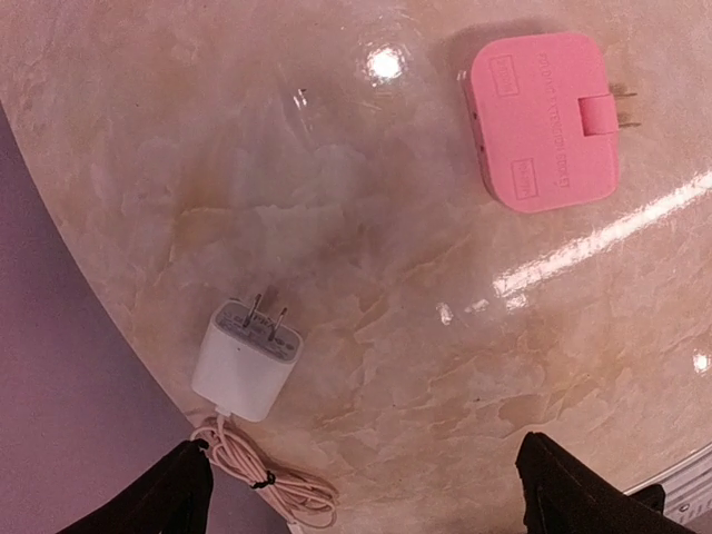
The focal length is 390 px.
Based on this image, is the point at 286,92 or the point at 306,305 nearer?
the point at 286,92

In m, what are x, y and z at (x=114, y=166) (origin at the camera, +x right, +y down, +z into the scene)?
(-0.118, -0.049, 0.161)

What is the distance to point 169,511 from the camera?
2.79 inches

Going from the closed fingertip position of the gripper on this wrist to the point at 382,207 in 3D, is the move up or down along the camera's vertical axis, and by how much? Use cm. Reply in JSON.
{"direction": "up", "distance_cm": 7.5}

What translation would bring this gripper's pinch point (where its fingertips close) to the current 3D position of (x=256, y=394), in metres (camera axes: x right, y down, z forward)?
(-0.046, 0.006, 0.072)

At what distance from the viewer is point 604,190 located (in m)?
0.129

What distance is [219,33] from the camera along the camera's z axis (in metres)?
0.136

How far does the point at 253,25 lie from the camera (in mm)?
134

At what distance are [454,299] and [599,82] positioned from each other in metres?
0.109

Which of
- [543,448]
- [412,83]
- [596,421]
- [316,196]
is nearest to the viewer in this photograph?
[543,448]

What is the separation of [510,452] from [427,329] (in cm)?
10.1

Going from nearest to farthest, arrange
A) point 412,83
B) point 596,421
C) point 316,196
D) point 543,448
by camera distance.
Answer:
point 543,448 < point 412,83 < point 316,196 < point 596,421

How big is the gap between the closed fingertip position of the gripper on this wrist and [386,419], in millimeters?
109

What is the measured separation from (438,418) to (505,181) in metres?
0.128

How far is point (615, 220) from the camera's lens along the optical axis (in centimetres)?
14.8

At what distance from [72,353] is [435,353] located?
8.42 inches

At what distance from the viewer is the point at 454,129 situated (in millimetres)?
143

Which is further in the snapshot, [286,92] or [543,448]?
[286,92]

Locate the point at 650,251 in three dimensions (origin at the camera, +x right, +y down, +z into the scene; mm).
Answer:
(139, -8, 150)

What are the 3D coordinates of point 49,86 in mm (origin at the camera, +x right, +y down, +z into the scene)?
(-163, -96, 147)

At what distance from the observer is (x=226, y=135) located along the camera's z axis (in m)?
0.152

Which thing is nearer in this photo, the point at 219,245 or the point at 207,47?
the point at 207,47

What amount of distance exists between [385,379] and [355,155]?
0.352ft

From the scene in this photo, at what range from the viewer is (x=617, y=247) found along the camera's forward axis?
0.498 feet

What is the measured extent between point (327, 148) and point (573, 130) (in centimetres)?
9.5

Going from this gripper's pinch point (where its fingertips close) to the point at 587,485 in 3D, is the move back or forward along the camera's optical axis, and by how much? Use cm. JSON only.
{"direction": "back", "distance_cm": 3.2}

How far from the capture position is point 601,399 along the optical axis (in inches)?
7.20
